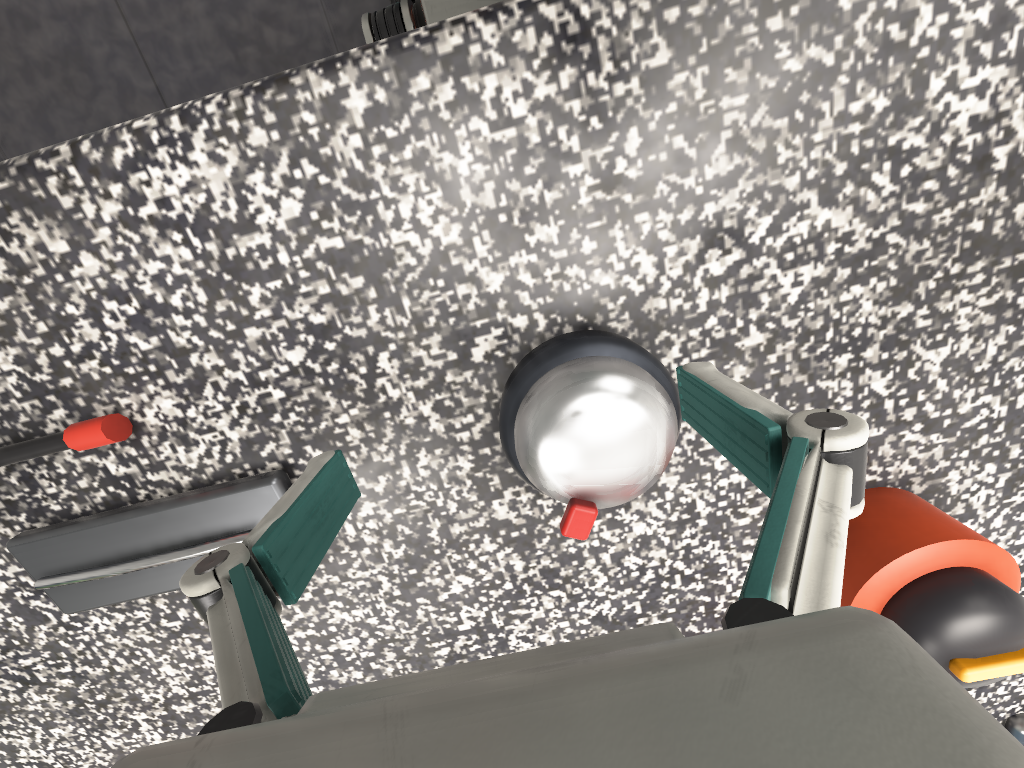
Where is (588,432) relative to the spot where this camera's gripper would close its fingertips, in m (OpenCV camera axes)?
(0.040, 0.004, 0.033)

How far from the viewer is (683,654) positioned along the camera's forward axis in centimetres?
4.4

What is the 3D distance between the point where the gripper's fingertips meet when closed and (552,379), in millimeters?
50

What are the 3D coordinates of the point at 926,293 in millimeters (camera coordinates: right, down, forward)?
(244, -53, 233)

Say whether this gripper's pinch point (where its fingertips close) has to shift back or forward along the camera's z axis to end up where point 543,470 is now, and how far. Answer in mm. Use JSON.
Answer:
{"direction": "forward", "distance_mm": 43}

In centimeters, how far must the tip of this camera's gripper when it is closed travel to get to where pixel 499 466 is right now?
10.3

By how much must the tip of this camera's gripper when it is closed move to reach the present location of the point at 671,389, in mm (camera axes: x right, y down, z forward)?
(91, -18, 55)

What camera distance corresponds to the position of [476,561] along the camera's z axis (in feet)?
0.97

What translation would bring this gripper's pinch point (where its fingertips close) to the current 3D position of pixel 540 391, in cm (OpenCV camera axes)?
(1.6, -1.7, 3.9)

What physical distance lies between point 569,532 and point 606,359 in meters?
0.10

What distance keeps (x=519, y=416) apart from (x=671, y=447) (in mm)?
84

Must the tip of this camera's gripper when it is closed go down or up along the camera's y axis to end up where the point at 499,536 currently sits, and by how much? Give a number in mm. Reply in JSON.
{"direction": "down", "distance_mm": 90}

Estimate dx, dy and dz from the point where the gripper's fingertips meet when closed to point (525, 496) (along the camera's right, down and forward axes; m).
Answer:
(0.010, 0.057, 0.105)

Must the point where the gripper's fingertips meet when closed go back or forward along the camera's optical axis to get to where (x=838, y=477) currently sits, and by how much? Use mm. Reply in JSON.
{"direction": "back", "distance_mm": 77}

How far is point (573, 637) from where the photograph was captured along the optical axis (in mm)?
324

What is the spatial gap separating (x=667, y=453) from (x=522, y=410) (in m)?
0.08

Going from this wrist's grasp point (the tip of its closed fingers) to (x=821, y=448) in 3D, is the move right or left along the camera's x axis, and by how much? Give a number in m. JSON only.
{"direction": "right", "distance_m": 0.077}

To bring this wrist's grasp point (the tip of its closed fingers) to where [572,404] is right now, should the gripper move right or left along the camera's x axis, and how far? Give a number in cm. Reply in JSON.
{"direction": "right", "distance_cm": 3.1}

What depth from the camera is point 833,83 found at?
197 millimetres

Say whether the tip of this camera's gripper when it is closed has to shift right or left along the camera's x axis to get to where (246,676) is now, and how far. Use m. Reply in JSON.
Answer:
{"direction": "left", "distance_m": 0.051}
